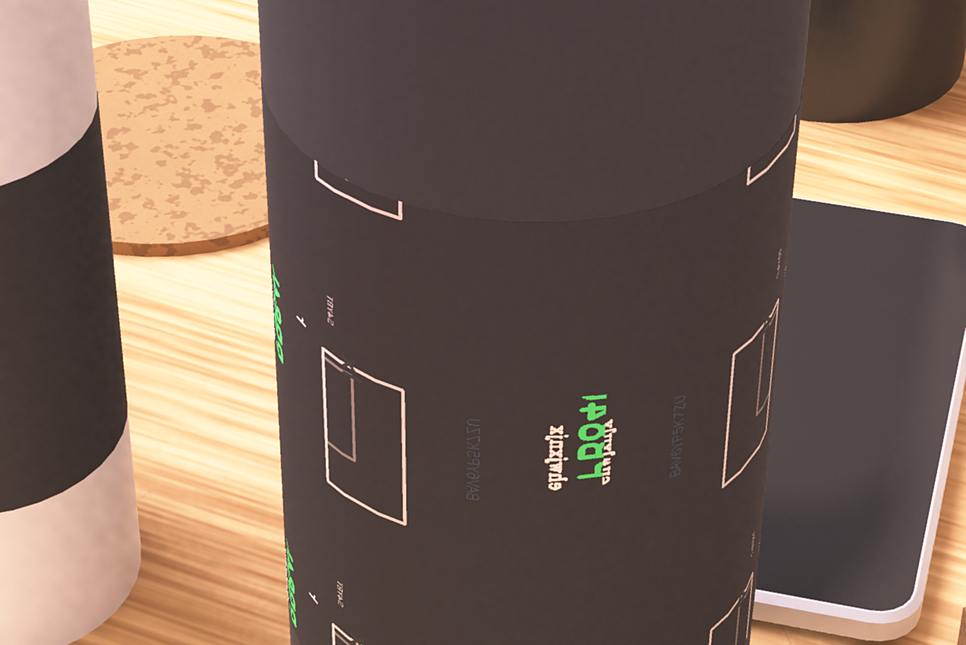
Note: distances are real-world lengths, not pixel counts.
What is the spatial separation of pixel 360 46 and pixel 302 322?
0.205 feet

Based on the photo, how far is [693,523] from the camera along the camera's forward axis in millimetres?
446

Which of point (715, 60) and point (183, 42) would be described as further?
point (183, 42)

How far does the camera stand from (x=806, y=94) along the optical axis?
697 mm

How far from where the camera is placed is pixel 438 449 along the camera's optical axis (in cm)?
42.6

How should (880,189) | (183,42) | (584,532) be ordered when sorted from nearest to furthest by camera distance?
1. (584,532)
2. (880,189)
3. (183,42)

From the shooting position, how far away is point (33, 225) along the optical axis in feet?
1.581

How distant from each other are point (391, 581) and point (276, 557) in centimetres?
12.0

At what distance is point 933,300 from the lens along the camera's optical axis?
626 mm

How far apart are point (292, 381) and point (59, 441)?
8.5 cm

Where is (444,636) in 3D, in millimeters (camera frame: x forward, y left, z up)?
(451, 7, -53)

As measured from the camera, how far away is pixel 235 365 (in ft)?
2.026

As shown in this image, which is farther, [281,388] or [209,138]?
[209,138]

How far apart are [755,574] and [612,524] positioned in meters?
0.057

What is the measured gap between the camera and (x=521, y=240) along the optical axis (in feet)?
1.305

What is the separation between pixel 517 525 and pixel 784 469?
0.156m

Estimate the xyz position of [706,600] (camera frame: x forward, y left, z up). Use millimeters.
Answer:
(461, -39, -48)

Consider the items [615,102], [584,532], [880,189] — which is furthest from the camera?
[880,189]

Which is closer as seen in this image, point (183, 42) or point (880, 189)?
point (880, 189)

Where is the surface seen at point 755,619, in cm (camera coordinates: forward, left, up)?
(55.1, -5.7, -6.2)

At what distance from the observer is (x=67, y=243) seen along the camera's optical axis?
49.1 centimetres

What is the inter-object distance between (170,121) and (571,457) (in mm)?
294

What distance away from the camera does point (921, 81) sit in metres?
0.701
